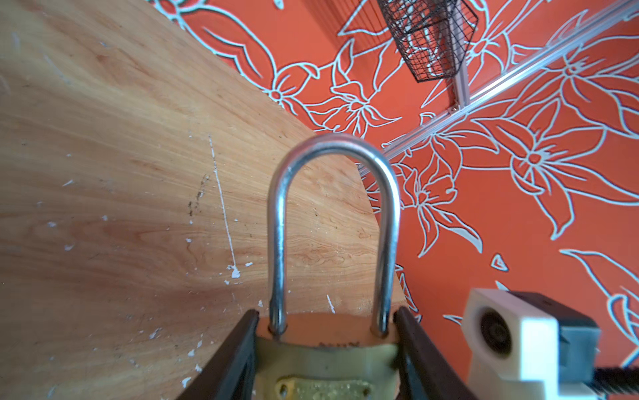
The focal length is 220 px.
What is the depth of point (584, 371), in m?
0.100
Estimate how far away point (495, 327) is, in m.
0.117
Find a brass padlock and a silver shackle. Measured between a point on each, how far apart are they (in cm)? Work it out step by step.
Brass padlock: at (324, 356), depth ≈ 7.3 cm
Silver shackle: at (331, 143), depth ≈ 7.1 cm
Gap in the image plane ≈ 6.4 cm
Depth gap = 7.3 - 7.1 = 0.2 cm
Total distance = √(gap in the image plane² + depth gap²) = √(6.4² + 0.2²) = 6.4 cm
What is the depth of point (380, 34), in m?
0.485
